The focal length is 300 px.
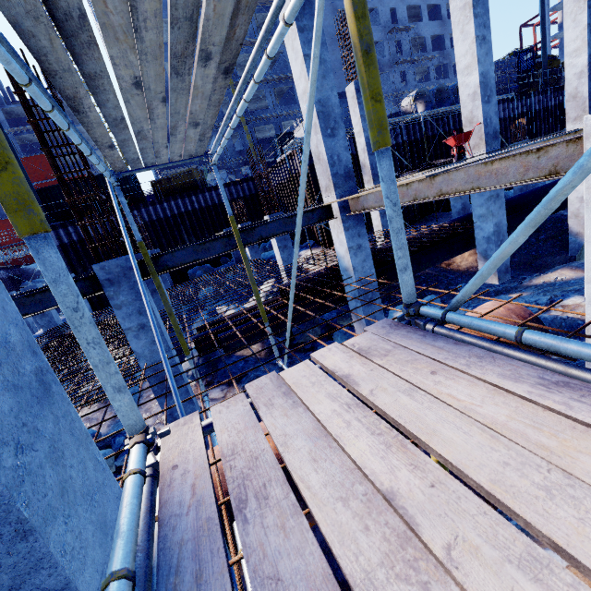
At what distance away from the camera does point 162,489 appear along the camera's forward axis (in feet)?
3.29

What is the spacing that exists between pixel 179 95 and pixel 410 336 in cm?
282

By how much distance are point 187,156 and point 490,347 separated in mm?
4789

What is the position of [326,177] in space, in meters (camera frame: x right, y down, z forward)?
(0.71, -2.69, 6.75)

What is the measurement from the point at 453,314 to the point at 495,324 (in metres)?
0.20

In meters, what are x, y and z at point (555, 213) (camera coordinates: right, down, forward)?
(12.61, -3.96, 14.34)

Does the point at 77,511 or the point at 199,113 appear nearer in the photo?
the point at 77,511

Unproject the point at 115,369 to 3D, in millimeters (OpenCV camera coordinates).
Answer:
(-704, 291, 1158)

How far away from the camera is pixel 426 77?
170 ft

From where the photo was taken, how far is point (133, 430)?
1.19m

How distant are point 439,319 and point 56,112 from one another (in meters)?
2.80

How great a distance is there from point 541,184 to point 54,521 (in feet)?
99.2

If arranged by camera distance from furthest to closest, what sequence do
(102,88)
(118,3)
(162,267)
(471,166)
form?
(162,267) → (471,166) → (102,88) → (118,3)

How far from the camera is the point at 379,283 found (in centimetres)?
999

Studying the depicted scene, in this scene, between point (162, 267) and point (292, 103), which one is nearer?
point (162, 267)

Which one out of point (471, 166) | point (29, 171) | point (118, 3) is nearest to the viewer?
point (118, 3)

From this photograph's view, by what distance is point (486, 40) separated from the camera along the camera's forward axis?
301 inches

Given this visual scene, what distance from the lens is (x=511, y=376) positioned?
1042mm

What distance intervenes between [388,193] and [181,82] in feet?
6.89

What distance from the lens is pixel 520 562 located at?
0.57m

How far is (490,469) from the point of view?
757 millimetres

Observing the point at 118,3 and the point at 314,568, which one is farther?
the point at 118,3

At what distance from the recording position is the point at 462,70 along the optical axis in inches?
317
